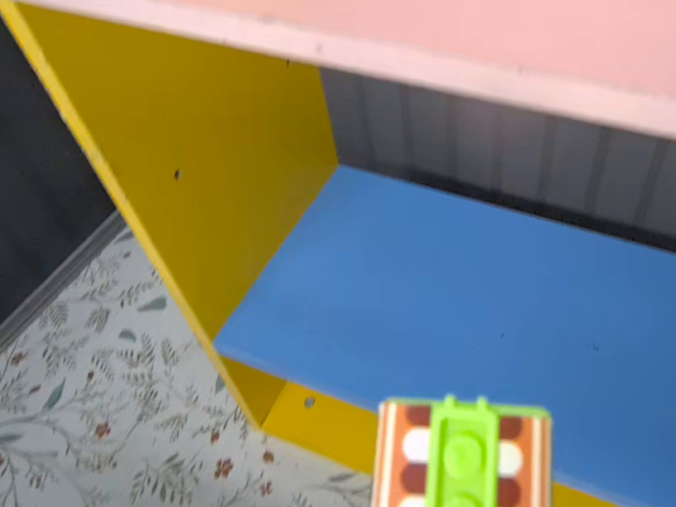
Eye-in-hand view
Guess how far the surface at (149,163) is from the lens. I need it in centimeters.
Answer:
35.2
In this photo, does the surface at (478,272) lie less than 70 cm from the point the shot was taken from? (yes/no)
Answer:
Yes.
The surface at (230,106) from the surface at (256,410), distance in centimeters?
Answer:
26.0
